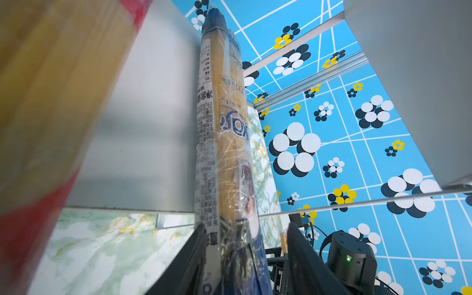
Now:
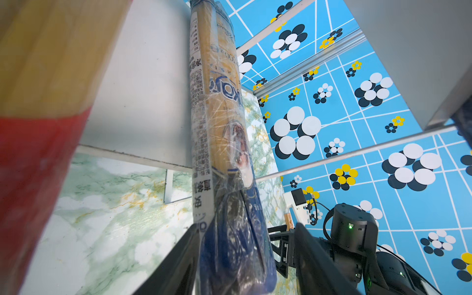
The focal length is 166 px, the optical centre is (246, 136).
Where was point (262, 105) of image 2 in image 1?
[262, 118]
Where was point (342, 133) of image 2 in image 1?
[341, 153]
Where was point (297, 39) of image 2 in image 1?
[300, 58]
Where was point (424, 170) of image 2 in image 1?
[424, 197]
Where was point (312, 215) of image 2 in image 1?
[308, 235]
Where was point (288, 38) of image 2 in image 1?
[292, 56]
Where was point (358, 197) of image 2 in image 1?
[356, 219]
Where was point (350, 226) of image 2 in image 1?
[348, 258]
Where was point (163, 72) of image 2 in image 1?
[165, 105]
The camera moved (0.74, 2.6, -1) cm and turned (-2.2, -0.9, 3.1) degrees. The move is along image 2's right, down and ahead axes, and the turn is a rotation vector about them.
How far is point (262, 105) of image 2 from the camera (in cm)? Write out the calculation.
Same point in image 1: (262, 118)
Lens distortion: small
Corrected for the turn = (262, 118) rotated by (2.2, 0.9, -3.1) degrees = (264, 111)
Shift in y = 111 - 105 = 6 px, too small to triangulate
Depth ≈ 81.5 cm
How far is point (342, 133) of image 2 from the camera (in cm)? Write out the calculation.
Same point in image 1: (341, 153)
Lens distortion: small
Corrected for the turn = (341, 153) rotated by (2.2, 0.9, -3.1) degrees = (345, 141)
Shift in y = 141 - 133 = 8 px, too small to triangulate
Depth ≈ 64.1 cm
